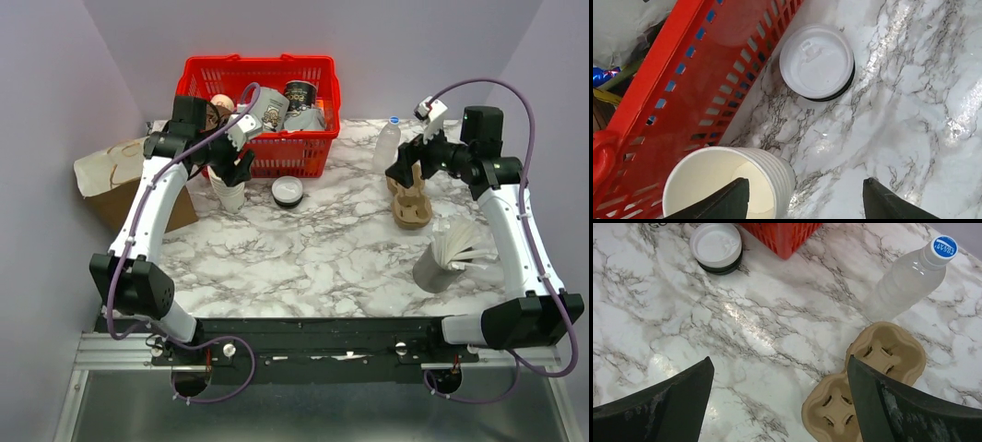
For the fingers to line up with the red basket @ <708, 69>, the hand should shift 9.1 cm to the left.
For the fingers to line up with the top cup @ <705, 185>, the hand should shift 9.9 cm to the left.
In the gripper's forward direction, the gap from the tips to the red basket @ <708, 69> measures 13.4 cm.
In the gripper's forward direction, the gap from the tips to the top cup @ <705, 185> measures 6.0 cm.
